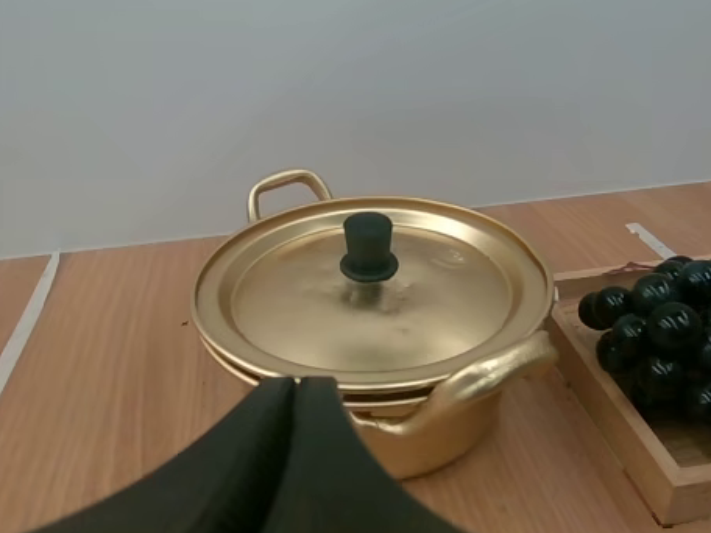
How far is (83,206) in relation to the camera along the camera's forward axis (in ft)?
1.52

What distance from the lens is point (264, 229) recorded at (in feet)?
1.12

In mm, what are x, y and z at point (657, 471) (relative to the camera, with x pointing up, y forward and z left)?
(-86, 251, -126)

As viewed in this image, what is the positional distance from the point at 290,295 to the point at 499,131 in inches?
11.00

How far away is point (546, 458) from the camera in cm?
28.7

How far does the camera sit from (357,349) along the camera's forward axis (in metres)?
0.25

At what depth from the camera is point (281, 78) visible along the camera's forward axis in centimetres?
43.8

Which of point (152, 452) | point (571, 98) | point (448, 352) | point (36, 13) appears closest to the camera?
point (448, 352)

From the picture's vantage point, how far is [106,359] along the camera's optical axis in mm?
365

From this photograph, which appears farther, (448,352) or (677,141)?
(677,141)

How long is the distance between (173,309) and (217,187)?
0.368 feet

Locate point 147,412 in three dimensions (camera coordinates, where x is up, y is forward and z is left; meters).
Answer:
(-0.078, 0.326, 0.111)

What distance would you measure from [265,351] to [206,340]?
26mm

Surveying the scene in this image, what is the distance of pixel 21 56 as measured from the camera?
40.2cm

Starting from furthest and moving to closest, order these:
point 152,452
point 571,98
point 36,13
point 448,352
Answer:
point 571,98, point 36,13, point 152,452, point 448,352

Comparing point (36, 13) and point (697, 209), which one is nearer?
point (36, 13)

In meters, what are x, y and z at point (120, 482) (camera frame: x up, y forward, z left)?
(-0.101, 0.287, 0.110)

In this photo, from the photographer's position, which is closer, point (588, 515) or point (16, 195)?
point (588, 515)

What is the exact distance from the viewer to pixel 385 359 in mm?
242

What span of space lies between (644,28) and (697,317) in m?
0.30

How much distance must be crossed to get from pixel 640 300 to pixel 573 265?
0.498 ft

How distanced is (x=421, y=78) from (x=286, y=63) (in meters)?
0.10

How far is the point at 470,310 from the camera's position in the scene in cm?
26.9
